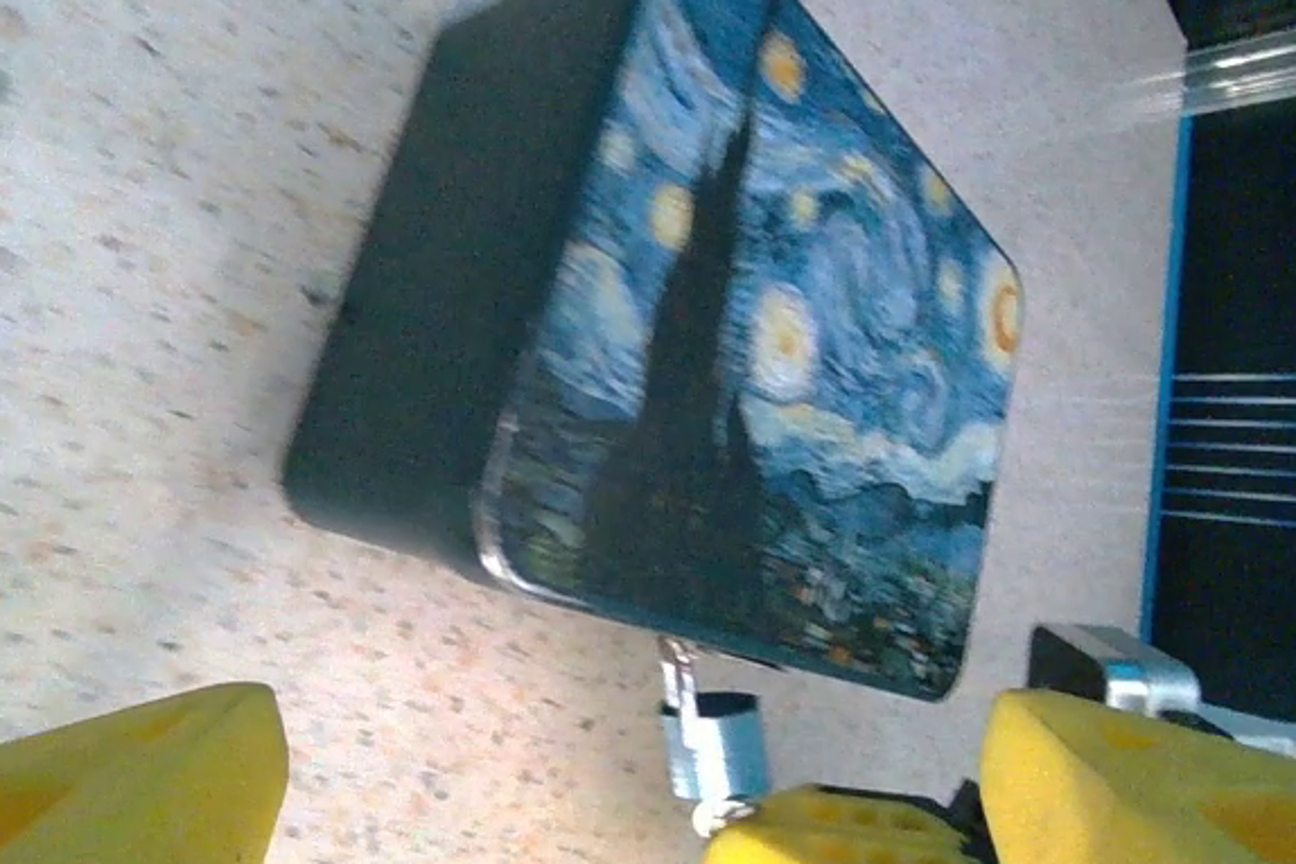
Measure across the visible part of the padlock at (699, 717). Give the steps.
Physical size ≈ 2.3 cm
Edges: (665, 722), (757, 711)
Apparent size = √((757 − 665)² + (722 − 711)²) = 93 px
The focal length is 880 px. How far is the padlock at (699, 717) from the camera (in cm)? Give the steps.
Distance from the camera = focal length × physical size ÷ apparent size = 880 × 2.3 ÷ 93 = 21.8 cm
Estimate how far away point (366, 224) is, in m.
0.193
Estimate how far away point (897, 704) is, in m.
0.371
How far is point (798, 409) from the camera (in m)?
0.181
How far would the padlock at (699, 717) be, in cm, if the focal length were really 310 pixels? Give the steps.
Distance from the camera = focal length × physical size ÷ apparent size = 310 × 2.3 ÷ 93 = 7.7 cm
